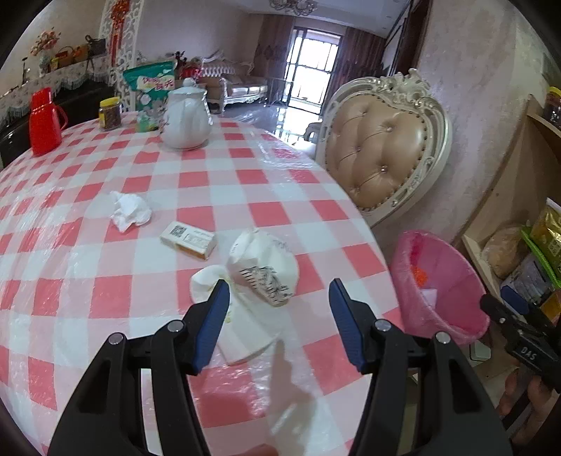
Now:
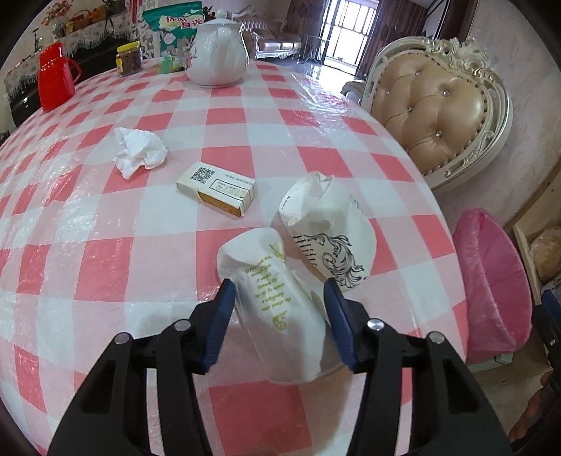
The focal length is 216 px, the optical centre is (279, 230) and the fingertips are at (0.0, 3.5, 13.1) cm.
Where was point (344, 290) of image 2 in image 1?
[278, 304]
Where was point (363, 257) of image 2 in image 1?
[287, 281]
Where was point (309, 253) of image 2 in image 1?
[252, 281]
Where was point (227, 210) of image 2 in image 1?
[196, 256]
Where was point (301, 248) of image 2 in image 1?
[245, 278]
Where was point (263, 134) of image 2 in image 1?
[222, 194]
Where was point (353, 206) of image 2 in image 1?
[276, 247]
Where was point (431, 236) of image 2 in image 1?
[360, 261]
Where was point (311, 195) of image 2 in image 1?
[247, 243]
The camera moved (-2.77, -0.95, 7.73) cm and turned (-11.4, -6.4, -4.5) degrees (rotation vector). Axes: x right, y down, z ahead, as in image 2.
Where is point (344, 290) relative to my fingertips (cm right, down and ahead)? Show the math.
Match in image 1: (278, 304)
Lens distortion: too large to triangulate
Depth: about 14.7 cm
Right of the camera: about 4.7 cm
Down from the camera: about 4.3 cm
Offset = (right, down, depth) - fingertips = (4.7, 4.3, 14.7) - (0.0, 3.5, 13.1) = (4.7, 0.8, 1.6) cm
Between the fingers? maybe
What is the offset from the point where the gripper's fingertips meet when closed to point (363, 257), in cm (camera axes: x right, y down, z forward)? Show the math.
Match in image 1: (287, 281)
Lens distortion: too large to triangulate
Depth: about 13.6 cm
Right of the camera: about 5.6 cm
Down from the camera: about 1.8 cm
Offset = (right, down, depth) - fingertips = (5.6, 1.8, 13.6) - (0.0, 3.5, 13.1) = (5.6, -1.7, 0.5) cm
Between the fingers? no
